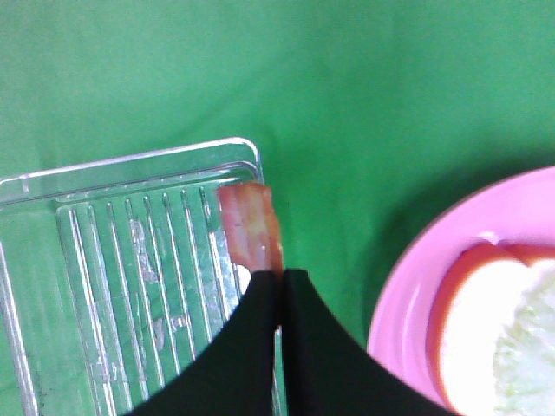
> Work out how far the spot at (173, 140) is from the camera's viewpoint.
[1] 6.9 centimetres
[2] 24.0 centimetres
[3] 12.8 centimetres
[2]
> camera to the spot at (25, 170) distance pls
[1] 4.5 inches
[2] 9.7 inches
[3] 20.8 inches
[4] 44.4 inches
[2]
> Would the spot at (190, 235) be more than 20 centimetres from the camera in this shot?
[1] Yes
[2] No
[1]
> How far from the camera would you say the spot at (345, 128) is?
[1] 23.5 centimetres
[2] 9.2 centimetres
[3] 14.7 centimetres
[1]
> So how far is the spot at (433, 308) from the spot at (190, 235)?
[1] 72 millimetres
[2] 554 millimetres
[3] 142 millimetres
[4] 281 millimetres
[3]
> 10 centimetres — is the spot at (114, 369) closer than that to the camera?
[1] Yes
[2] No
[2]
